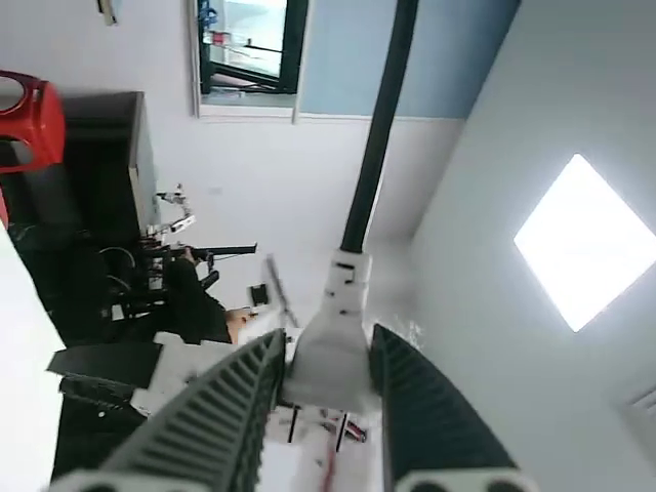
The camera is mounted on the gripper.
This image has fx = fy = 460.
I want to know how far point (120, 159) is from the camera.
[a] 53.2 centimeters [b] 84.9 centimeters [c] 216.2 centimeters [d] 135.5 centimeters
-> d
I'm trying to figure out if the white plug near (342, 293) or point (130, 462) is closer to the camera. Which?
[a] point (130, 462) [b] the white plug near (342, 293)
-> a
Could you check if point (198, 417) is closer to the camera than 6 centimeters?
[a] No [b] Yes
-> a
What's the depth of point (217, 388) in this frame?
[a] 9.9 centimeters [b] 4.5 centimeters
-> a
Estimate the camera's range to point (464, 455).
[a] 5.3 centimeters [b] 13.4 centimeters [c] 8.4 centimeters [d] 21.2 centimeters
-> c
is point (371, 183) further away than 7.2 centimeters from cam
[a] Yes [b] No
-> a
